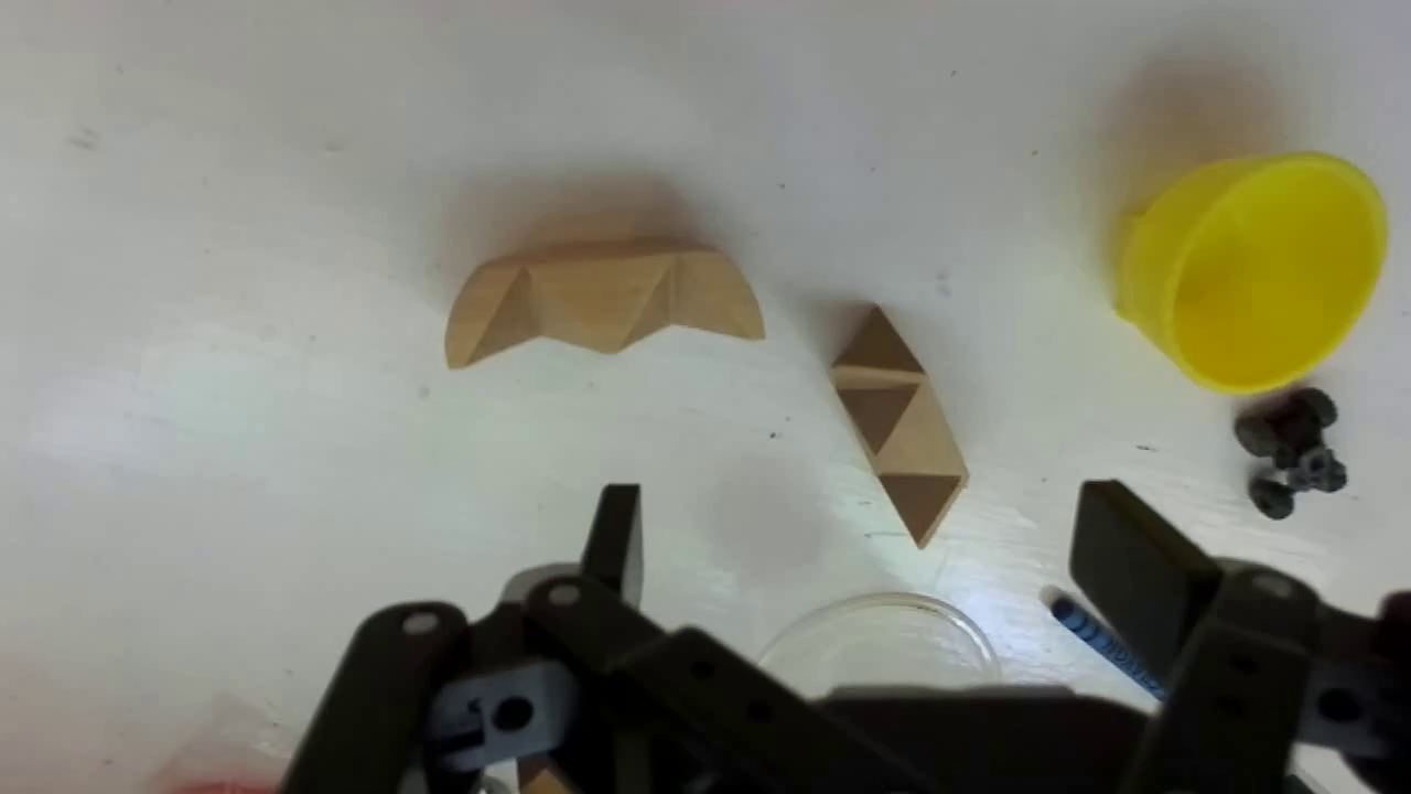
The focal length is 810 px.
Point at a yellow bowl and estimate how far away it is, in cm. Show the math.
Position in the image: (1268, 270)
Endpoints: (1241, 159), (1261, 392)
Span in the image = √((1261 − 1241)² + (392 − 159)²) = 234 px
Actual span ≈ 5.7 cm
Depth = focal length × actual span / span in the image = 810 × 5.7 / 234 = 19.7 cm
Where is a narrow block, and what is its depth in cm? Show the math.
Position in the image: (902, 424)
Endpoints: (856, 329), (944, 516)
Span in the image = √((944 − 856)² + (516 − 329)²) = 207 px
Actual span ≈ 5.5 cm
Depth = focal length × actual span / span in the image = 810 × 5.5 / 207 = 21.5 cm
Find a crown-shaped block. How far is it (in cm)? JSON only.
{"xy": [602, 296], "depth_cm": 18.0}
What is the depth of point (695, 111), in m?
0.19
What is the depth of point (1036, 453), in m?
0.24
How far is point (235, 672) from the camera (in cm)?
23.0
